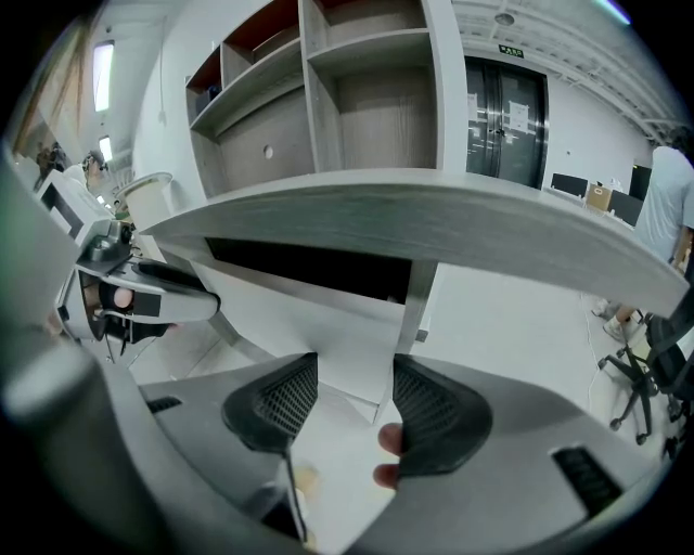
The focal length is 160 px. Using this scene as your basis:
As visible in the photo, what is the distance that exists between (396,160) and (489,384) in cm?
45.5

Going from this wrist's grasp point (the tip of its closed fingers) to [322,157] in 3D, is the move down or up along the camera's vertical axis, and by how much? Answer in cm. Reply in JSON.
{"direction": "up", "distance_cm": 32.1}

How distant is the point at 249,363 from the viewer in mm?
684

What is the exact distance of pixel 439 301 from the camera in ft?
2.989

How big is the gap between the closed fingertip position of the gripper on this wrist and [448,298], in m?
1.021

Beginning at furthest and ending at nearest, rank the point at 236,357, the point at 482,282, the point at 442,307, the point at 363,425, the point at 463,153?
the point at 482,282, the point at 442,307, the point at 236,357, the point at 363,425, the point at 463,153

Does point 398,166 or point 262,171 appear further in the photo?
point 262,171

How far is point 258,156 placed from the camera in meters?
0.487

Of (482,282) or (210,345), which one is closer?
(210,345)

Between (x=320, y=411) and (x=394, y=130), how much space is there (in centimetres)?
91.4

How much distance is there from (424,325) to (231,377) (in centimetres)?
75.8

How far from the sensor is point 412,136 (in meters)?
0.303

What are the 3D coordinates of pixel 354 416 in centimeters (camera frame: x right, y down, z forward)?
(1.3, 51.3, 49.2)

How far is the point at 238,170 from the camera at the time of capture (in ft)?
1.794

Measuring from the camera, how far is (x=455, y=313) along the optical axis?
2.704 feet

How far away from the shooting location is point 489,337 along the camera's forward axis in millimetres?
670

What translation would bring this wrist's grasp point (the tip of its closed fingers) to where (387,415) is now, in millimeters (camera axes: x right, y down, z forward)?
(140, 446, 370)

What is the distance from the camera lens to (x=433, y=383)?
6.5cm

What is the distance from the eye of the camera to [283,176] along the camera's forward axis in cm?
50.2

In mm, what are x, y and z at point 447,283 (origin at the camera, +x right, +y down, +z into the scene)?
(664, 48, 1031)

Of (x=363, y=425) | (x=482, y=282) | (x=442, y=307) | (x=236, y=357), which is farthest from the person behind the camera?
(x=482, y=282)

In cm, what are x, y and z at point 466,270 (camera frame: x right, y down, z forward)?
(91.0, -4.7, 112.8)

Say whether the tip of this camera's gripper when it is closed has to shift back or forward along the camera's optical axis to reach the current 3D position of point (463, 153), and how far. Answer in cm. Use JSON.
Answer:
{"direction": "forward", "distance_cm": 18.3}

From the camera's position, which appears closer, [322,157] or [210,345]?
[322,157]

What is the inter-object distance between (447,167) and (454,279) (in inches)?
39.48

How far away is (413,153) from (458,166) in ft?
0.362

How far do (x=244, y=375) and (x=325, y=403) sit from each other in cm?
64.5
